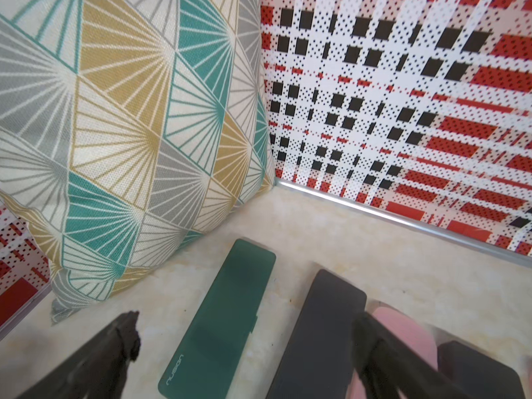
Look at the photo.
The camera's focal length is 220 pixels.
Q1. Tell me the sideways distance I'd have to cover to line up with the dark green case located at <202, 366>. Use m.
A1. left 0.043 metres

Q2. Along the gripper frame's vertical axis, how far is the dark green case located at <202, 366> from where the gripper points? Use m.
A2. down 0.173 metres

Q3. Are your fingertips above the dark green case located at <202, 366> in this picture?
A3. yes

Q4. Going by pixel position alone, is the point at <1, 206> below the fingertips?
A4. no

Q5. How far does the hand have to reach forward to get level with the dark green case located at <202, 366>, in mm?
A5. 76 millimetres

